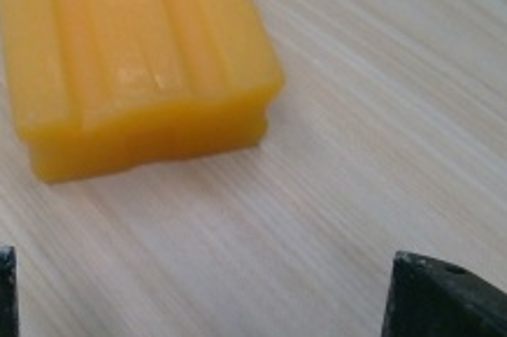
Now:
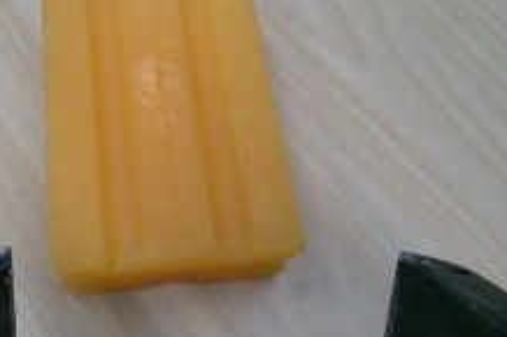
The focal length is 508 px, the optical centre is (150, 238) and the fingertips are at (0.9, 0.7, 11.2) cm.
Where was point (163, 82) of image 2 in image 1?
out of view
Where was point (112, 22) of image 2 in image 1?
out of view
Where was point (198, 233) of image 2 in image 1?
[168, 75]
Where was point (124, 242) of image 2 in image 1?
[90, 96]
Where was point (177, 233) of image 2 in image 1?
[146, 77]
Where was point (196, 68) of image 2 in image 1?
out of view
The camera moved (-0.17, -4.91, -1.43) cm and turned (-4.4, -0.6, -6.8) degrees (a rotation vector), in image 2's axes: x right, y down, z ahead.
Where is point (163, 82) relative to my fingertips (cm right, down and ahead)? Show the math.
In image 1: out of view, so can't triangulate
Estimated depth ≈ 15.8 cm
Right of the camera = (x − centre x) × depth / focal length = (163 − 150) × 15.8 / 508 = 0.4 cm
Down from the camera = (y − centre y) × depth / focal length = (82 − 238) × 15.8 / 508 = -4.9 cm
Offset = (right, down, depth) − fingertips = (0.4, -4.9, 15.8) − (0.9, 0.7, 11.2) = (-0.5, -5.6, 4.6) cm
Is that point where the fingertips would close? no
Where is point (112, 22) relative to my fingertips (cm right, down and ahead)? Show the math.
In image 1: out of view, so can't triangulate
Estimated depth ≈ 16.5 cm
Right of the camera = (x − centre x) × depth / focal length = (112 − 150) × 16.5 / 508 = -1.2 cm
Down from the camera = (y − centre y) × depth / focal length = (22 − 238) × 16.5 / 508 = -7.0 cm
Offset = (right, down, depth) − fingertips = (-1.2, -7.0, 16.5) − (0.9, 0.7, 11.2) = (-2.1, -7.7, 5.3) cm
Is that point where the fingertips would close? no
